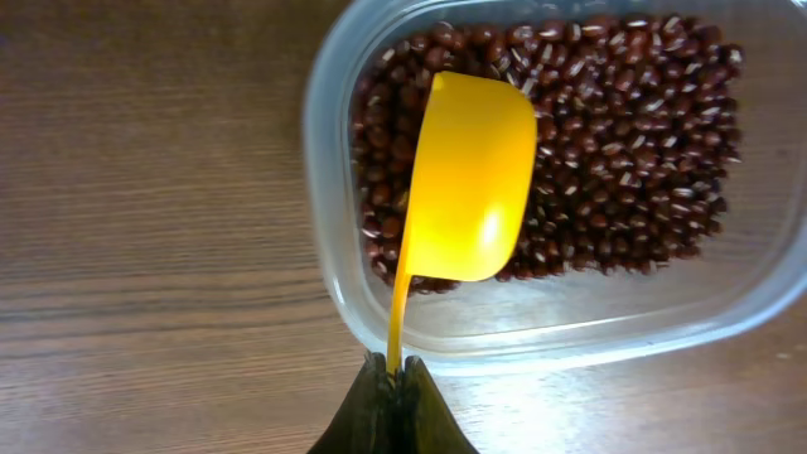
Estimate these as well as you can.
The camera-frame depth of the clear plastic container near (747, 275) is 22.3 centimeters.
